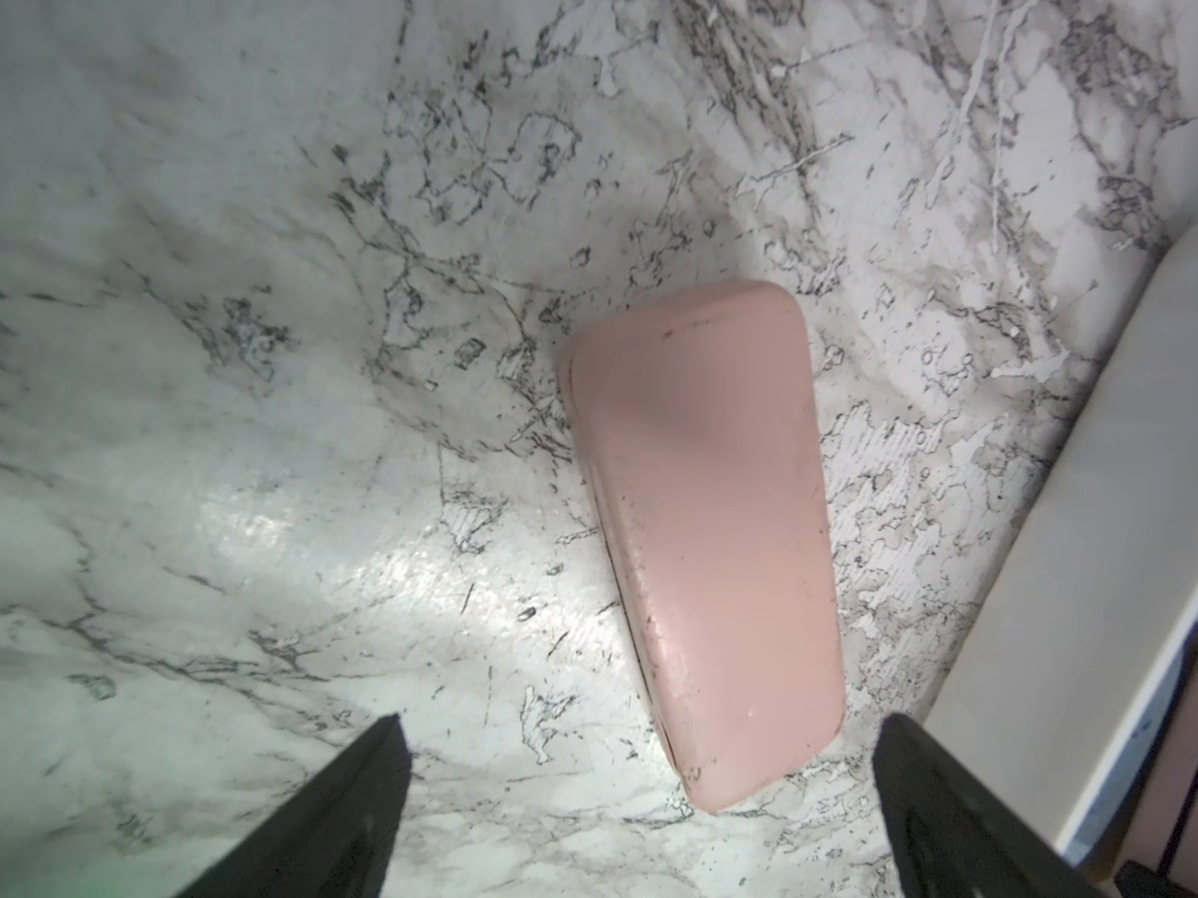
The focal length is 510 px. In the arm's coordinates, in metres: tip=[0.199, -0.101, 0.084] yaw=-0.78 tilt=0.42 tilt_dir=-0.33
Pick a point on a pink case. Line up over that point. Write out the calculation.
Pink case: pixel (688, 376)
Spot straight below the gripper: (543, 558)
Error right in the image ≈ 0.034 m
Error up in the image ≈ 0.056 m
Image right, in the arm's axes = (cos(yaw), sin(yaw)) = (cos(-0.78), sin(-0.78)) = (0.711, -0.703)
Image up, in the arm's axes = (-sin(yaw), cos(yaw)) = (0.703, 0.711)
Move = error right × image right + error up × image up = 0.034 × (0.711, -0.703) + 0.056 × (0.703, 0.711) = (0.064, 0.016) m
Goal = tip + move = (0.199, -0.101) + (0.064, 0.016) = (0.263, -0.085) m
Length of the move = √(0.064² + 0.016²) = 0.066 m
Lined up to begin with (within 0.02 m)? 0.066 ≥ 0.02, so no
